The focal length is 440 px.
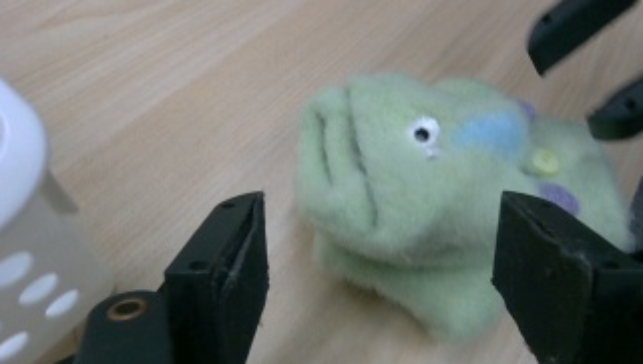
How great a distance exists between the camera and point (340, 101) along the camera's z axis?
0.144 meters

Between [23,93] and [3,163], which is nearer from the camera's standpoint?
[3,163]

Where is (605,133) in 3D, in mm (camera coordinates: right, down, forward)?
(89, -15, 131)

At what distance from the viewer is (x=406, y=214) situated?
122 mm

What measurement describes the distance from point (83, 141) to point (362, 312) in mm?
126

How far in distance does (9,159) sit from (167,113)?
4.51 inches

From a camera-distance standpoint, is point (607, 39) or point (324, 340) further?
point (607, 39)

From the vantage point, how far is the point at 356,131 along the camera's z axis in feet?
0.448

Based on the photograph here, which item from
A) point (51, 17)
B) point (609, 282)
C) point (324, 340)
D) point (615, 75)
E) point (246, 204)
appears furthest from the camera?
point (615, 75)

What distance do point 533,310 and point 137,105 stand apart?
169 mm

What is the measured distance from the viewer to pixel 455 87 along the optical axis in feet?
0.495

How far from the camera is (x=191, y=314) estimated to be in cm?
6.9

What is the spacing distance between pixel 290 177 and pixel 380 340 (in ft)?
0.235

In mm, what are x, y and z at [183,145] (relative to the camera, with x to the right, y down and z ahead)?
(-55, -15, 180)

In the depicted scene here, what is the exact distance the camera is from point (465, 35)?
23.9 cm

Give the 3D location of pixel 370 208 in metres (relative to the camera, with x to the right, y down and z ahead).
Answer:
(0.014, 0.008, 0.126)

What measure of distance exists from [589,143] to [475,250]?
0.066 metres

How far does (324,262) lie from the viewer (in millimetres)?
146

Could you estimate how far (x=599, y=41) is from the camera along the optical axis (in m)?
0.253

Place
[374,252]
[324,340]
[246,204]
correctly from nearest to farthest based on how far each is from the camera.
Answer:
[246,204] < [374,252] < [324,340]

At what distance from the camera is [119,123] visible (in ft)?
0.595

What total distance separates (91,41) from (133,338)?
183mm

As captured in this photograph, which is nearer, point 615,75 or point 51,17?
point 51,17
